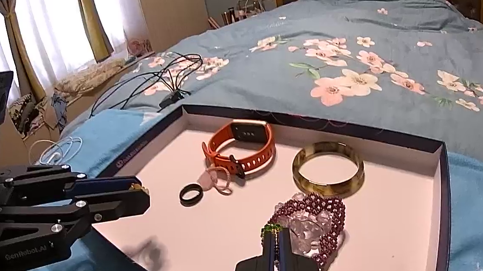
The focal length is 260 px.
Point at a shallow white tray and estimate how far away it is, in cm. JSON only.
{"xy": [394, 252], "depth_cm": 15.9}
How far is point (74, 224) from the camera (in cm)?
11.3
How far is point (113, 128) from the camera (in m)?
0.370
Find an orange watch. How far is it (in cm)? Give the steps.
Position in the image: (240, 130)
Opposite edges: (213, 165), (271, 127)
Size in pixels = √((271 − 213)² + (165 − 127)²) = 69 px
Real size ≈ 6.6 cm
Distance from the camera = focal length × real size ÷ size in pixels = 260 × 6.6 ÷ 69 = 24.9 cm
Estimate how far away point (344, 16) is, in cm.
101.7
